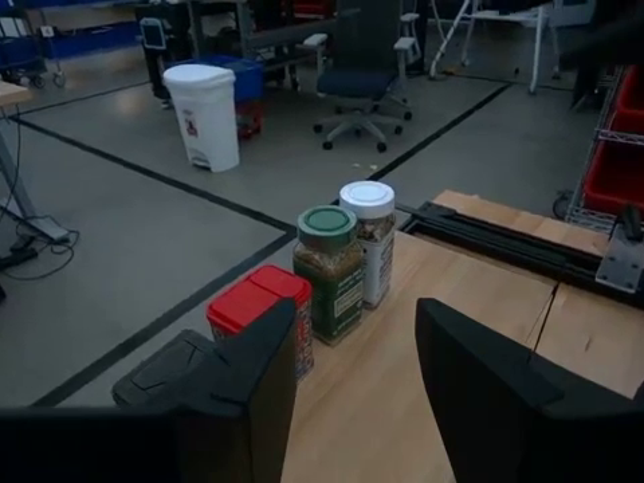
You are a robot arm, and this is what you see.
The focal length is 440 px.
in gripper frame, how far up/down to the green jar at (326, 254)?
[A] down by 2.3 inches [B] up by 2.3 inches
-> A
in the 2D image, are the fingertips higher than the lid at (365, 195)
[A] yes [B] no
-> B
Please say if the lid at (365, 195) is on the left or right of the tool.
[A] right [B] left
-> A
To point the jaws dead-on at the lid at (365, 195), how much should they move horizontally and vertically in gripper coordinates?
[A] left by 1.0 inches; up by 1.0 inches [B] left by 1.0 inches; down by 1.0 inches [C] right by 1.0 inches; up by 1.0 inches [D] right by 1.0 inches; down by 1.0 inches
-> D
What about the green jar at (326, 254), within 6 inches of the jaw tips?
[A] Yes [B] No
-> B
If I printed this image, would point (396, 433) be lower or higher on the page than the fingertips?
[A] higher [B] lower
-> B
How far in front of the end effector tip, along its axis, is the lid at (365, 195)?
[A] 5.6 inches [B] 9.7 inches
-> B
